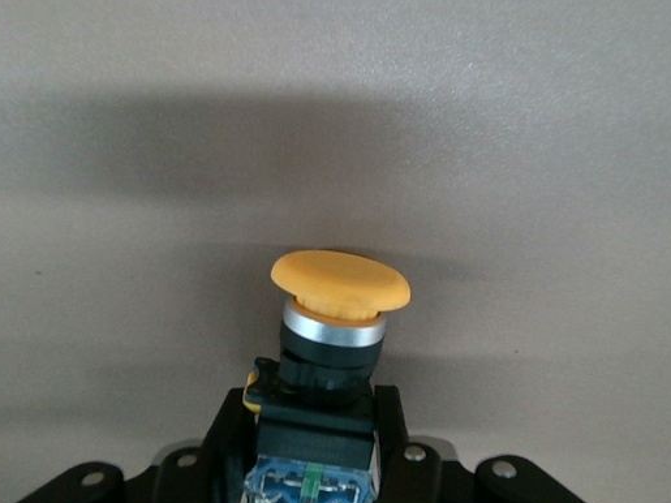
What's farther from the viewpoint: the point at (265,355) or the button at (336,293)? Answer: the point at (265,355)
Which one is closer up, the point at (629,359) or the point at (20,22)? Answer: the point at (20,22)
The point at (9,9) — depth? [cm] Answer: about 13.5 cm
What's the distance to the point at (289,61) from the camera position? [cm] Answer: about 13.9 cm
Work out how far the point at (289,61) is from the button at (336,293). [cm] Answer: about 6.6 cm
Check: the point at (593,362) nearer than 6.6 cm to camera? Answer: no
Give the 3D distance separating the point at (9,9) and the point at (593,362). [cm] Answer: about 20.2 cm
